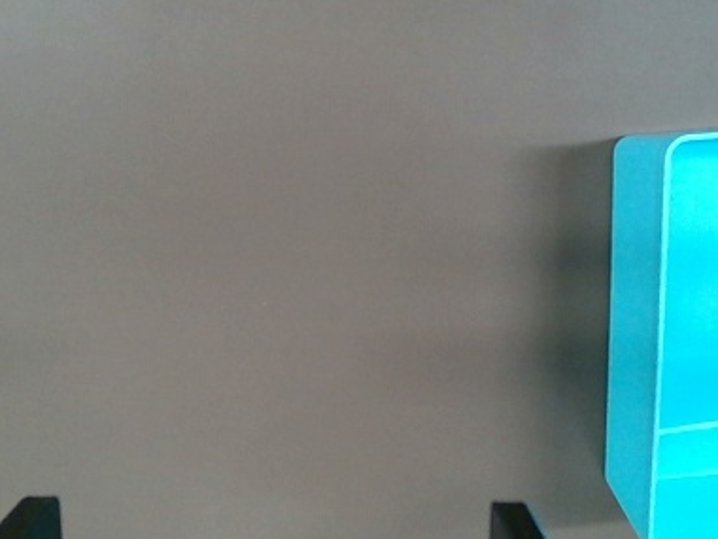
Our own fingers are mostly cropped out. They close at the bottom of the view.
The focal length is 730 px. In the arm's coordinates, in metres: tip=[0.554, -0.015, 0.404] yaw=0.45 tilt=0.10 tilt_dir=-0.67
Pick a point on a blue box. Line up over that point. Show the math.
Blue box: pixel (635, 322)
Going straight down, the gripper lands at: (288, 218)
Offset right in the image ≈ 0.255 m
Offset up in the image ≈ -0.072 m
Image right, in the arm's axes = (cos(yaw), sin(yaw)) = (cos(0.45), sin(0.45)) = (0.900, 0.435)
Image up, in the arm's axes = (-sin(yaw), cos(yaw)) = (-0.435, 0.900)
Move = offset right × image right + offset up × image up = 0.255 × (0.900, 0.435) + (-0.072) × (-0.435, 0.900) = (0.261, 0.046) m
New position = tip + move = (0.554, -0.015) + (0.261, 0.046) = (0.815, 0.031) m
Distance to move = √(0.261² + 0.046²) = 0.265 m
Lined up to begin with (within 0.02 m)? 0.265 ≥ 0.02, so no
